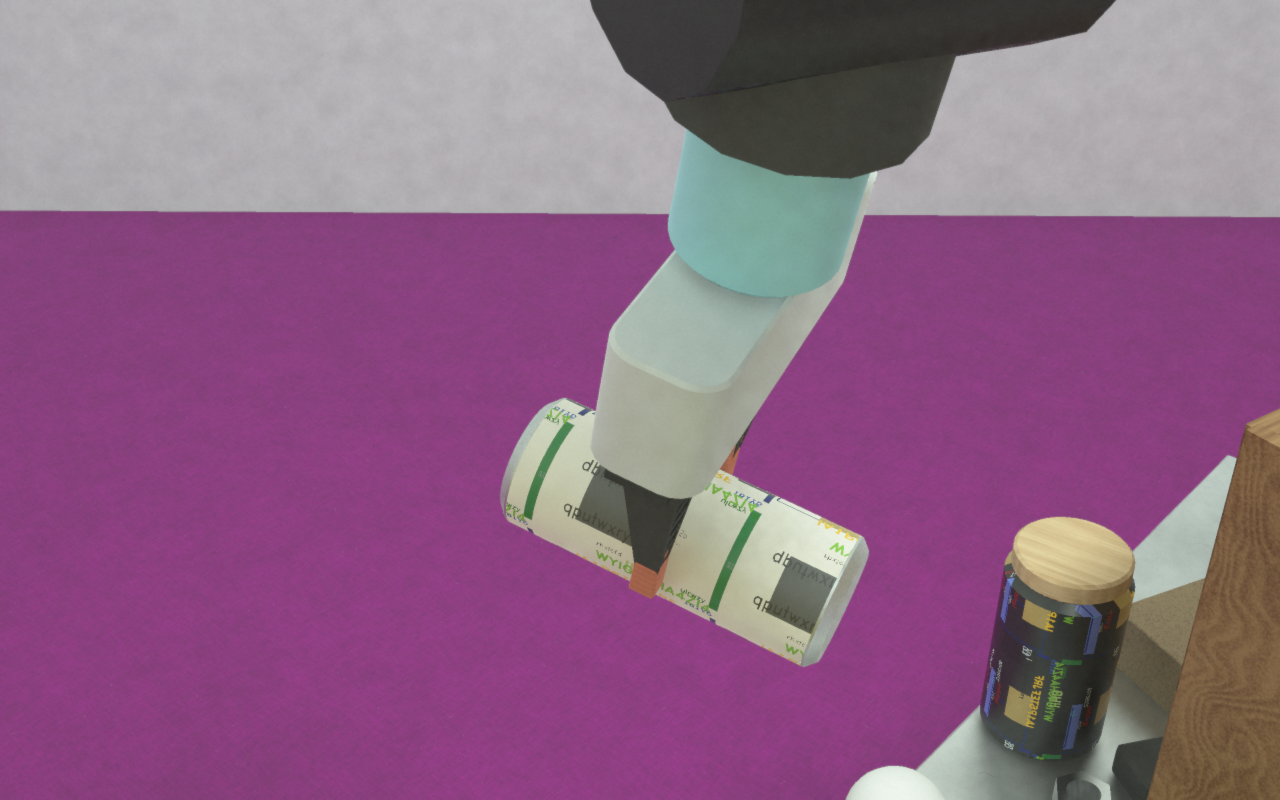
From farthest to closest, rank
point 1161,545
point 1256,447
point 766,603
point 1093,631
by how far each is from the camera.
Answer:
point 1161,545, point 1093,631, point 1256,447, point 766,603

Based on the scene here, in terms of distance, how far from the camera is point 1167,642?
1010 mm

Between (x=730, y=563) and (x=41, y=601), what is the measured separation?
6.262 ft

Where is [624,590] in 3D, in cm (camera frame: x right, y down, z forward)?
(-2.3, 28.2, 225.1)

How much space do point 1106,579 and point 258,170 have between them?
107.14 inches

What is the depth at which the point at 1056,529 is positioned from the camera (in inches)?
37.30

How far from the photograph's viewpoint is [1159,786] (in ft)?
2.616

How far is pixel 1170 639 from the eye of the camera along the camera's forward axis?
101.2 cm

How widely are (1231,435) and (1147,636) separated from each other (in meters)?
1.762

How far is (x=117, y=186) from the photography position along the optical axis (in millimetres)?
3329

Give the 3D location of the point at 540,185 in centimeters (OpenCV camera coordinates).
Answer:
(-21.9, -47.2, 334.4)

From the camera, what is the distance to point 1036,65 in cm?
322.0

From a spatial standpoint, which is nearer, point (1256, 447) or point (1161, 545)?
point (1256, 447)

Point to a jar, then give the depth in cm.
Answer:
(1057,638), 91.8 cm

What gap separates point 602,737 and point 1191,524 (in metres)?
0.990

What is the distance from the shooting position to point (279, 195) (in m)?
3.346

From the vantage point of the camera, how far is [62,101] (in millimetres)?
3225

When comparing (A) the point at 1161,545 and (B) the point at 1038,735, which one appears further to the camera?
(A) the point at 1161,545
